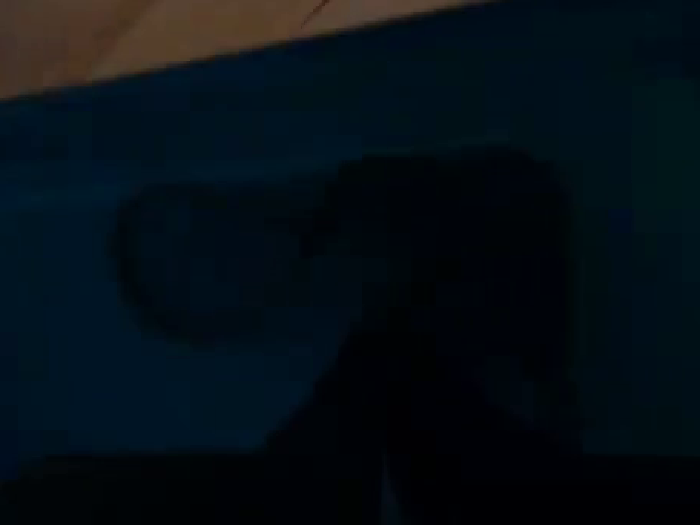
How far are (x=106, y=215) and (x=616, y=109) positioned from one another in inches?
4.70

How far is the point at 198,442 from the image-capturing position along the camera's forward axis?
5.28 inches

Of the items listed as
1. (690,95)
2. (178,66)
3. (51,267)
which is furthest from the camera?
(51,267)

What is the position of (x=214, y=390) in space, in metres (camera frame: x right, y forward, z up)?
(-0.036, 0.130, -0.034)

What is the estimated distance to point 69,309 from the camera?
136 millimetres

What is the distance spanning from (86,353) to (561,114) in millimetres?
134

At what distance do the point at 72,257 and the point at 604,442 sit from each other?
13.8cm

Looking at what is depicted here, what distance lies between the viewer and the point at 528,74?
9.8 cm

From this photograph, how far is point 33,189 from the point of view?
0.13 m

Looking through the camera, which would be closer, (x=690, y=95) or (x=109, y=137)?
(x=690, y=95)

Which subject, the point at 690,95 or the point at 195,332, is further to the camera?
the point at 195,332

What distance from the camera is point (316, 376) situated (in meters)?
0.12

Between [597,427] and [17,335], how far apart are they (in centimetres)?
15.5

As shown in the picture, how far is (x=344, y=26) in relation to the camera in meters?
0.10

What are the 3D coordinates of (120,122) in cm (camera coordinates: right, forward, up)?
(-5.6, 12.0, 3.4)

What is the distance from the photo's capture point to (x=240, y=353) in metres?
0.12

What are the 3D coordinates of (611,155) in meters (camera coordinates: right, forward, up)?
(0.050, 0.097, 0.021)

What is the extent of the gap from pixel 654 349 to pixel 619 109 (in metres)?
0.05

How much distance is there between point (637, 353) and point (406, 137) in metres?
0.07

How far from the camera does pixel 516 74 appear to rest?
98 mm

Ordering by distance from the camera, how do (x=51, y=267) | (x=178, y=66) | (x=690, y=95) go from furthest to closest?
(x=51, y=267), (x=178, y=66), (x=690, y=95)

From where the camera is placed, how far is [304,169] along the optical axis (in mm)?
112
